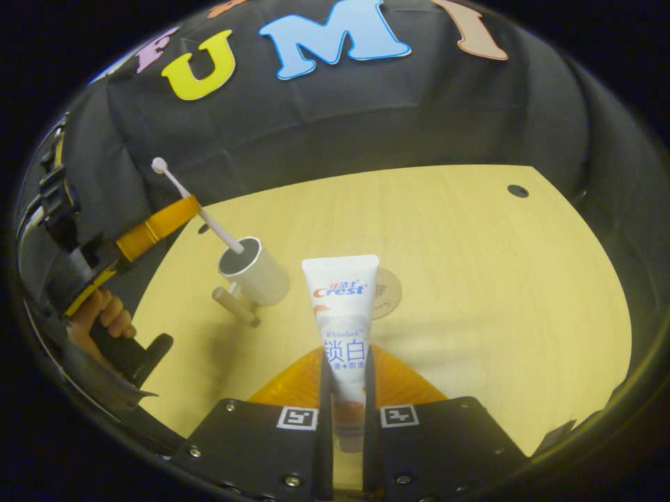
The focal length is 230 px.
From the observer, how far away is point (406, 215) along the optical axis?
0.43 m

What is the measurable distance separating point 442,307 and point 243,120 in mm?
762

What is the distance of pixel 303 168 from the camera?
655 millimetres

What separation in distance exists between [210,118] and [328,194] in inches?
20.94

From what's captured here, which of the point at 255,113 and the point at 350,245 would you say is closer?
the point at 350,245

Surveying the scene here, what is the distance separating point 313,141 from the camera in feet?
1.90

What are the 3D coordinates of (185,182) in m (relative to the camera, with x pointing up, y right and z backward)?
(0.326, -0.619, -0.741)

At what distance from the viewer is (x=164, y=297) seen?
17.81 inches

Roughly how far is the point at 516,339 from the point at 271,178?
790 mm

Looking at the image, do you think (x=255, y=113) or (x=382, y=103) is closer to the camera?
(x=382, y=103)

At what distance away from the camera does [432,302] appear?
0.934ft

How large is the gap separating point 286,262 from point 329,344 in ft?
1.05

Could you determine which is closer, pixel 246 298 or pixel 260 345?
pixel 260 345

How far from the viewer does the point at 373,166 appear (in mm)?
596

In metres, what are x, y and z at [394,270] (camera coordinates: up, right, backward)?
(-0.035, 0.094, -0.344)

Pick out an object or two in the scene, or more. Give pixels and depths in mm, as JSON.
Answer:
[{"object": "toothpaste", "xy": [341, 314], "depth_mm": 113}]

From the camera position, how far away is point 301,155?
62.0 cm

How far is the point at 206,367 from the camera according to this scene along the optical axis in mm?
291
